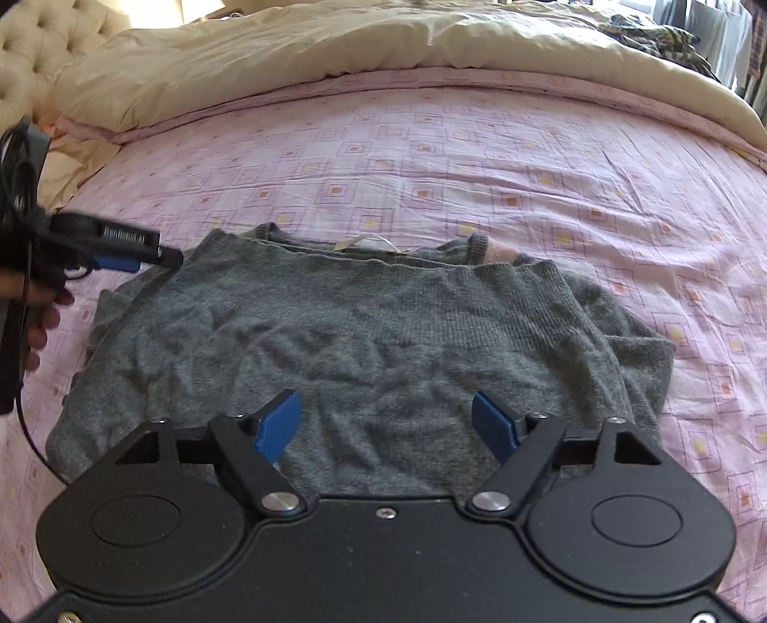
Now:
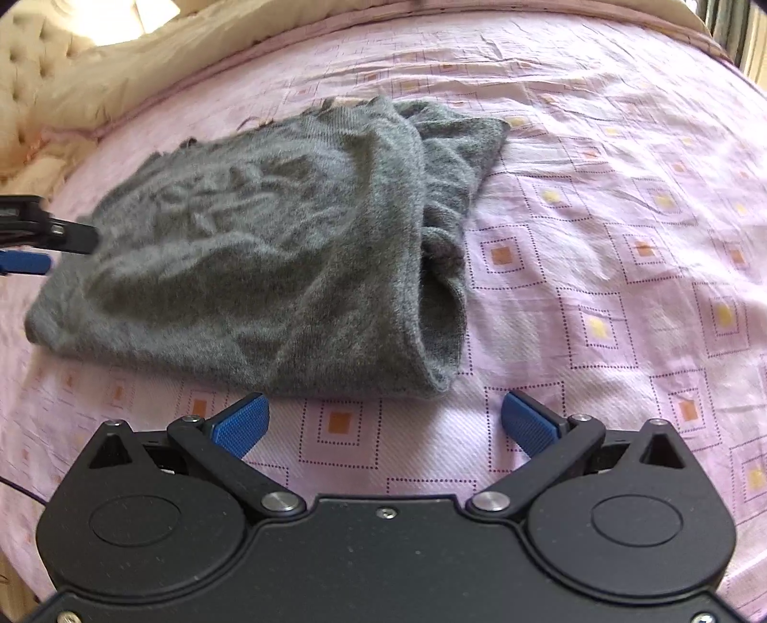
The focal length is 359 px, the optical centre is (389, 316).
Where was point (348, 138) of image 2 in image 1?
[537, 346]
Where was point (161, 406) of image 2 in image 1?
out of view
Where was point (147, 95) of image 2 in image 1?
[187, 109]
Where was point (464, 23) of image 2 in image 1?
[578, 123]
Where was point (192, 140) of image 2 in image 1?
[271, 226]
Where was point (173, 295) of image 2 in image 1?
hidden
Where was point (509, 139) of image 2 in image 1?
[670, 360]
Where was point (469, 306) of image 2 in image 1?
hidden
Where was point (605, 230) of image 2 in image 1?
[725, 481]
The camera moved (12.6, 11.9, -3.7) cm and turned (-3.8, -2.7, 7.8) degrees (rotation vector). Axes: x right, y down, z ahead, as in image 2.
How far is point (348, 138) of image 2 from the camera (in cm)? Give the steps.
In image 1: (537, 346)
Lens distortion: too large to triangulate
Estimated depth ≈ 23.2 cm
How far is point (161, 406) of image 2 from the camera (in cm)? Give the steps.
In image 1: out of view, so can't triangulate
Estimated depth ≈ 17.0 cm
